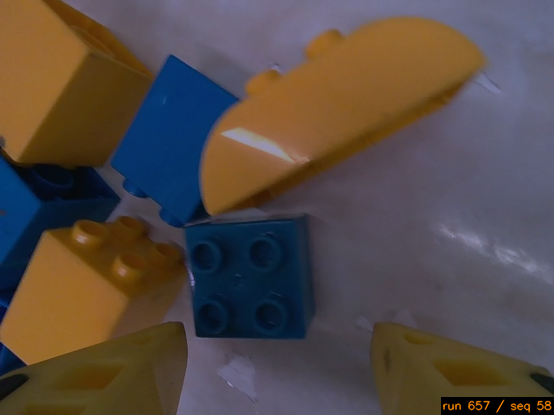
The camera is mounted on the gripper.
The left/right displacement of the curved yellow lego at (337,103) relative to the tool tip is 12 millimeters right.
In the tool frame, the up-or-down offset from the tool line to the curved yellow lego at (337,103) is 62 millimeters up.
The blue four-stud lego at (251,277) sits 90 millimeters from the camera.
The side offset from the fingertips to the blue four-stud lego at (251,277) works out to 7 millimeters left.
